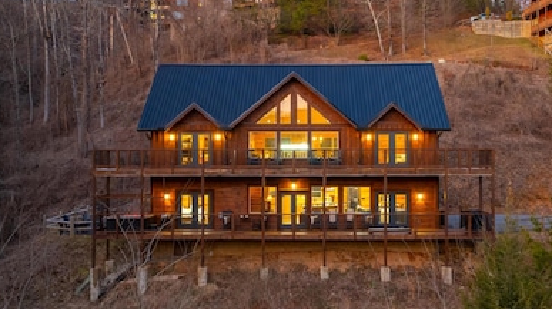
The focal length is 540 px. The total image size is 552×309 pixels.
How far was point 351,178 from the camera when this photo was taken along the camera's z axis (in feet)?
74.0

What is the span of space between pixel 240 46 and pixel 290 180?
2614 centimetres

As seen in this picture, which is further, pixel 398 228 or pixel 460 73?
pixel 460 73

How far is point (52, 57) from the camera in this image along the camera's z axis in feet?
147

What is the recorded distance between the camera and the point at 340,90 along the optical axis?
2434 cm

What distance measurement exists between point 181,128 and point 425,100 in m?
10.6

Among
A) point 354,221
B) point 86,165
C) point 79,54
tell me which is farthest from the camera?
point 79,54

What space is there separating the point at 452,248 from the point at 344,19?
33085mm

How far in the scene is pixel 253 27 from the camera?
47.7 metres

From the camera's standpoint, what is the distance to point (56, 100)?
4113cm

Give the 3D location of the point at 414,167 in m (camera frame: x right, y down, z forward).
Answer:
(5.49, 0.51, 21.17)

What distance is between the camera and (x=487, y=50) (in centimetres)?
4452

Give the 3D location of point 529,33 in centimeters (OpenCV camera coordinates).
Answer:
(2337, -1115, 4865)

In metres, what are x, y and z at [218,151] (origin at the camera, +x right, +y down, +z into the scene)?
(-2.38, -0.12, 22.76)

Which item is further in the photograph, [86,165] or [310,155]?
[86,165]

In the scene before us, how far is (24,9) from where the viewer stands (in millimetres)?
40943

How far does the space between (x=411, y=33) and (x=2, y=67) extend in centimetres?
3510

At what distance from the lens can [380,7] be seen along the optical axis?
2004 inches

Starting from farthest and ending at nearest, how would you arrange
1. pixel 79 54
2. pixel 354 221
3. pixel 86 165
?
pixel 79 54 → pixel 86 165 → pixel 354 221

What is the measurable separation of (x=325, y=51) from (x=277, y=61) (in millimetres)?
5735

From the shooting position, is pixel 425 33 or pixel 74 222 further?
pixel 425 33

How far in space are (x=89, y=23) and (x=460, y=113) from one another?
25.5 m

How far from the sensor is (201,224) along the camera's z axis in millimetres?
21701
